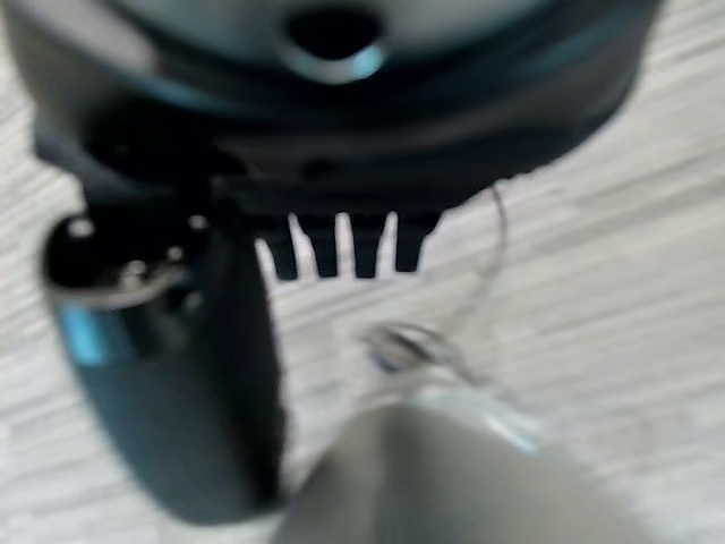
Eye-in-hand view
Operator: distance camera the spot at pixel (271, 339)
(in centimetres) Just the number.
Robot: 8.4
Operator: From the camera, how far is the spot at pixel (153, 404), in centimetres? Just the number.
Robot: 6.8
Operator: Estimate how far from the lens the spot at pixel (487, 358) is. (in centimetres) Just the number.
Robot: 57.8
